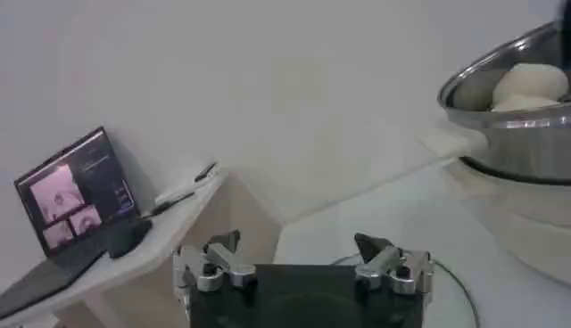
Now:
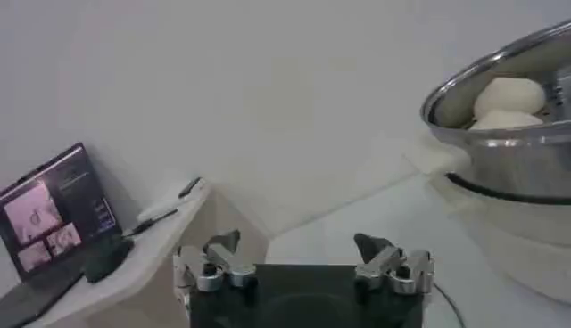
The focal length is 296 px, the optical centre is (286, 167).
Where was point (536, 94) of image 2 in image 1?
[558, 81]
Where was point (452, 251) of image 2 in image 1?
[465, 238]
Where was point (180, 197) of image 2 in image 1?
[196, 181]
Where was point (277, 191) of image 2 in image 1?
[290, 177]
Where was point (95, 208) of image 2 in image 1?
[115, 190]
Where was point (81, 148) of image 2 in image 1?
[102, 132]
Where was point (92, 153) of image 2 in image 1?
[112, 137]
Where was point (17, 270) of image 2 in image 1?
[42, 247]
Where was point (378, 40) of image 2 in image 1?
[396, 27]
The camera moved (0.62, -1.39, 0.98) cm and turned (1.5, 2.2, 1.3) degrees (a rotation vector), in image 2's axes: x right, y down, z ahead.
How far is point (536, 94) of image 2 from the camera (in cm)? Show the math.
Match in image 1: (558, 81)
Lens distortion: small
With the camera's turn undone = (558, 81) rotated by (-1.5, -2.2, -1.3) degrees = (534, 86)
Parallax in y = 86 - 94 = -8 px, too small to triangulate
Depth ≈ 37.7 cm
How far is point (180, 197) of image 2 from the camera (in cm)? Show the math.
Match in image 1: (196, 181)
Lens distortion: small
With the camera's turn undone = (196, 181) rotated by (-1.5, -2.2, -1.3) degrees = (184, 191)
Parallax in y = 191 - 197 = -6 px, too small to triangulate
Depth ≈ 68.3 cm
